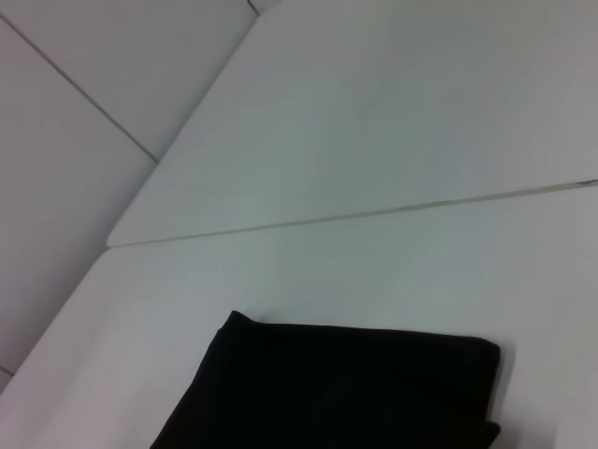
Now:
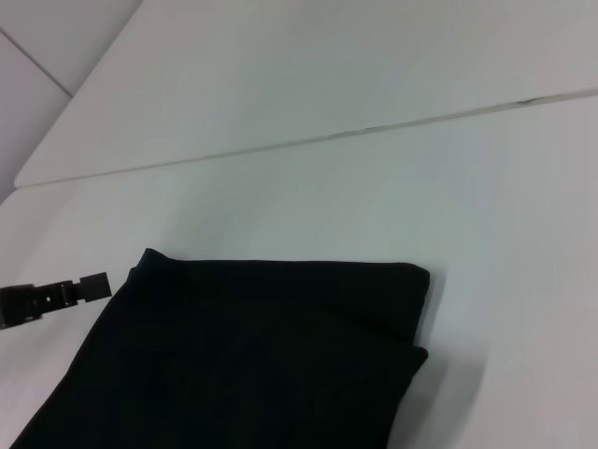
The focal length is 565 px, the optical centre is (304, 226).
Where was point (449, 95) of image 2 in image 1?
[512, 173]
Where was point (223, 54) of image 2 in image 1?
[295, 125]
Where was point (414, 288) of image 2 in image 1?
[485, 363]
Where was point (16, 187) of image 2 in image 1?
[108, 246]
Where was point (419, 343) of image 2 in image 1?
[491, 416]
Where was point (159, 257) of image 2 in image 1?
[243, 320]
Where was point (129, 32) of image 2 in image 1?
[207, 101]
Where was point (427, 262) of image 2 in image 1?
[496, 336]
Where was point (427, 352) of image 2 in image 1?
[499, 426]
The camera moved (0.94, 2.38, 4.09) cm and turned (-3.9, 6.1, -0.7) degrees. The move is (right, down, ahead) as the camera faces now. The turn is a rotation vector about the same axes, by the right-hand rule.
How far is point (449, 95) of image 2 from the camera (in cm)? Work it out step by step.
Match in image 1: (512, 173)
Lens distortion: small
With the camera's turn undone = (512, 173) rotated by (3.9, -6.1, 0.7) degrees = (448, 138)
Disparity in y = 138 - 95 = 43 px
Pixels from centre = 138 - 226 = -88 px
Depth = (focal length * move down - pixels from centre * move ahead) / disparity = (565 * 2.38 - (-88) * 4.09) / 43 = (1344.7 - (-359.92)) / 43 = 1704.62 / 43 = 39.6 cm
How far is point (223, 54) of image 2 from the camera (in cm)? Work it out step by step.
Match in image 1: (295, 125)
Lens distortion: small
With the camera's turn undone = (295, 125) rotated by (3.9, -6.1, 0.7) degrees = (235, 83)
Disparity in y = 83 - 54 = 29 px
Pixels from centre = 83 - 226 = -143 px
Depth = (focal length * move down - pixels from centre * move ahead) / disparity = (565 * 2.38 - (-143) * 4.09) / 29 = (1344.7 - (-584.87)) / 29 = 1929.57 / 29 = 66.5 cm
